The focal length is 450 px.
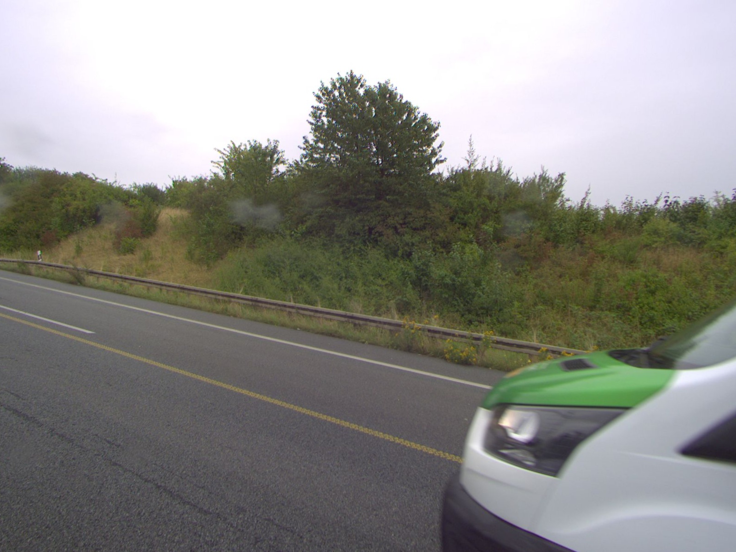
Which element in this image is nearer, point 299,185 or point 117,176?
point 299,185

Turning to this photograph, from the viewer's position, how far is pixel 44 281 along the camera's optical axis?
20.0 m

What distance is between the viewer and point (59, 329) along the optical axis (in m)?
8.38

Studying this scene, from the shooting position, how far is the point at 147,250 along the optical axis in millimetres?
25581

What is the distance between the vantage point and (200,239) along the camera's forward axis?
2805 cm

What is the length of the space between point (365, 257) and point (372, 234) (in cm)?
189

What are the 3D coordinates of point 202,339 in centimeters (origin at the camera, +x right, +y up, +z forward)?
(-362, -133, 969)

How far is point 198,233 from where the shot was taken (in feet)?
95.6

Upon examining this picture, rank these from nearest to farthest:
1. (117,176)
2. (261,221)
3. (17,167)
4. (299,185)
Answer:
(299,185) < (261,221) < (117,176) < (17,167)

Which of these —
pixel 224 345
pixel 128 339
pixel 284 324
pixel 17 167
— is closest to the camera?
pixel 128 339

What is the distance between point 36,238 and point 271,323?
93.0 feet

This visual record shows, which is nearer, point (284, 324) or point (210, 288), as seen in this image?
point (284, 324)

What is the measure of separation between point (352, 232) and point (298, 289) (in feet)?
20.1

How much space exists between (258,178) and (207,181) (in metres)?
5.54

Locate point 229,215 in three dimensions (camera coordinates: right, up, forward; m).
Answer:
(-8.10, 3.40, 26.27)

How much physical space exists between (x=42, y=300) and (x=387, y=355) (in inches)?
399

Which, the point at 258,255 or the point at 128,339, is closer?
the point at 128,339

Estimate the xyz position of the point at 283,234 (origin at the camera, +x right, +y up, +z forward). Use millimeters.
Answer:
(-4929, 2323, 26148)

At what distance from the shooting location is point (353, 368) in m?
8.75

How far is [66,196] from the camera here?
119 ft

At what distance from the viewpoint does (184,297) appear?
737 inches

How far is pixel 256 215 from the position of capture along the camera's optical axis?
28412 mm

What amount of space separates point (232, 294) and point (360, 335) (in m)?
5.93
